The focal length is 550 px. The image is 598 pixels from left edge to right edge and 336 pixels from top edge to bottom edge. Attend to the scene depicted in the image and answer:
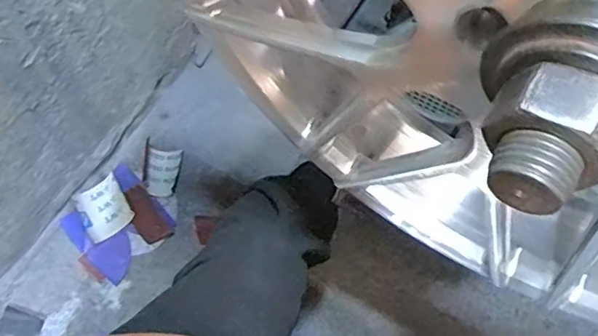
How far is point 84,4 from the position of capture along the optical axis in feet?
2.340

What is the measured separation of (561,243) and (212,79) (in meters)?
0.721

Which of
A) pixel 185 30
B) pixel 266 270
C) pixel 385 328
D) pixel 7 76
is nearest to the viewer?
pixel 266 270

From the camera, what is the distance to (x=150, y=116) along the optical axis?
998mm

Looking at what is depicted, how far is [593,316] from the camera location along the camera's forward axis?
1.485 ft

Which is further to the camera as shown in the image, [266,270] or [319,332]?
[319,332]

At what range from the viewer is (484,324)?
2.878 feet

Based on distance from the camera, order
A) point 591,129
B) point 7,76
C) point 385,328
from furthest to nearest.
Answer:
point 385,328 > point 7,76 > point 591,129

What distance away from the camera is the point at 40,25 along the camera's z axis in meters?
0.662

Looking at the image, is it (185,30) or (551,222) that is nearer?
(551,222)

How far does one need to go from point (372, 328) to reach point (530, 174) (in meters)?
0.673

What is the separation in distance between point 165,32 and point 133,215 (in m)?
0.307

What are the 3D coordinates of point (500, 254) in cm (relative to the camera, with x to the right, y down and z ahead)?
(17.3, 7.4, 47.3)

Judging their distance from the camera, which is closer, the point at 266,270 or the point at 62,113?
the point at 266,270

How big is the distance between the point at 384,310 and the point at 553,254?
46.5 cm

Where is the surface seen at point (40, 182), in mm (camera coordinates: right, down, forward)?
(-382, 21, 818)

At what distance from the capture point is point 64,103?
0.778m

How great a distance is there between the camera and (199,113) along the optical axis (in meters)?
1.004

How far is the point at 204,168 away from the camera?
3.150 ft

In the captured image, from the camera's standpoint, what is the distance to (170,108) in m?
1.011

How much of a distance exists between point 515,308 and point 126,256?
0.635 m

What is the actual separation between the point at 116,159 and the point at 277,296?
58.4cm

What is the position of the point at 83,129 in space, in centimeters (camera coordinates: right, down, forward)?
(-32.9, -5.9, 84.4)
